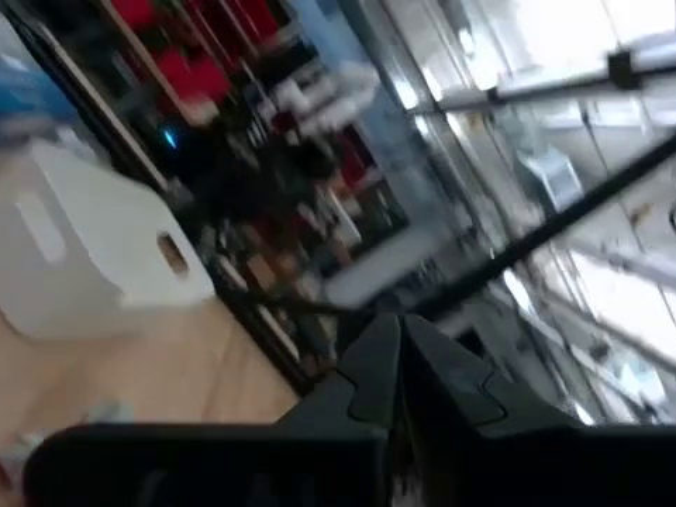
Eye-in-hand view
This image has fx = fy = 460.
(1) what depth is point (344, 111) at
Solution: 2.23 m
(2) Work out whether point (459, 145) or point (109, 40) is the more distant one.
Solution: Point (459, 145)
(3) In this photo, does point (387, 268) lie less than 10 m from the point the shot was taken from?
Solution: Yes
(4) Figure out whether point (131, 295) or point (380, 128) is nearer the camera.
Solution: Point (131, 295)
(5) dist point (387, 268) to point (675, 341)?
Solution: 2.47 m
